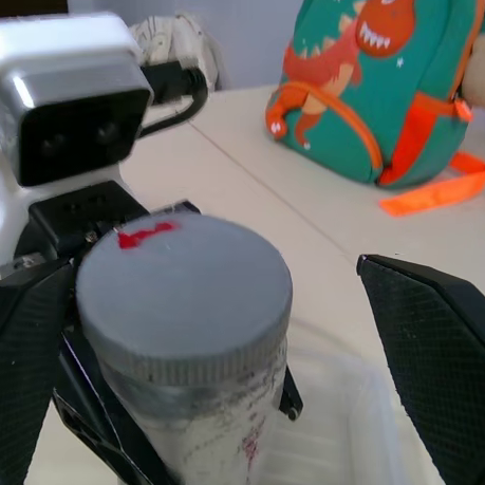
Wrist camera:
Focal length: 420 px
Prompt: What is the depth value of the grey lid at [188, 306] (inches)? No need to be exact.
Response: 3 inches

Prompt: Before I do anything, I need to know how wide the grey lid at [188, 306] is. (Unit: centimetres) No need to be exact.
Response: 5 centimetres

